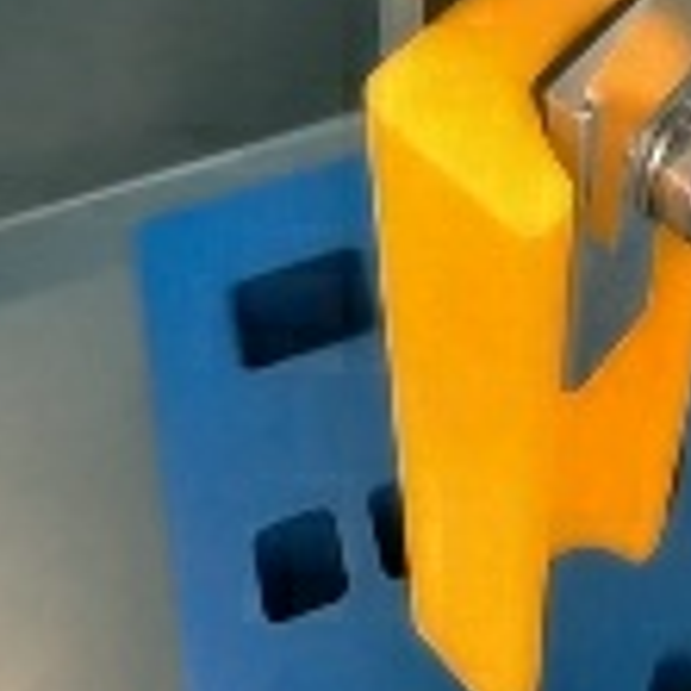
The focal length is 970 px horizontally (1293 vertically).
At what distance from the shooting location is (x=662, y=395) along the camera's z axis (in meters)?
0.160

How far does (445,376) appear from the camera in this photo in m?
0.135

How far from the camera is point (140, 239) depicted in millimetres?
325

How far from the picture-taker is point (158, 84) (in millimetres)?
398

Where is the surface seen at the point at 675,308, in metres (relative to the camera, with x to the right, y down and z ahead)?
(0.052, -0.005, 0.149)

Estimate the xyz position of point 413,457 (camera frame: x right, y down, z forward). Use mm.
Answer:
(11, 13, 153)

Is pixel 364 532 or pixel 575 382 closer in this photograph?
pixel 575 382

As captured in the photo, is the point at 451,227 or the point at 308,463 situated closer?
the point at 451,227

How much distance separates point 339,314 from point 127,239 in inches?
4.34

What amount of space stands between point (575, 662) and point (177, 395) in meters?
0.129

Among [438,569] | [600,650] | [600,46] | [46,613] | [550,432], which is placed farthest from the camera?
[46,613]

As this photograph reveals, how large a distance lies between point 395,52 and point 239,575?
0.526 feet

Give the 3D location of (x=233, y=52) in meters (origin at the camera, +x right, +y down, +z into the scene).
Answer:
(-0.042, -0.085, 0.398)

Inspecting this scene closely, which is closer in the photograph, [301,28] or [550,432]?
[550,432]

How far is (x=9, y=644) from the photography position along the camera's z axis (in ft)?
1.041

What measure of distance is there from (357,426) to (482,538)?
0.131 metres

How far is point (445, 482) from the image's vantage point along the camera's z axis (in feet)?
0.490

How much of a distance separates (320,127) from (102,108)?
0.280ft

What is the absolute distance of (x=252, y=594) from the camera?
258mm

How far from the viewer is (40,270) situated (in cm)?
39.6

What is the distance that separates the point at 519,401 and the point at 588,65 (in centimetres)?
3.3

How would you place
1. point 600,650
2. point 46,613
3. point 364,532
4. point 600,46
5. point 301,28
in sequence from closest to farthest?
1. point 600,46
2. point 600,650
3. point 364,532
4. point 46,613
5. point 301,28

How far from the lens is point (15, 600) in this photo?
0.325 metres
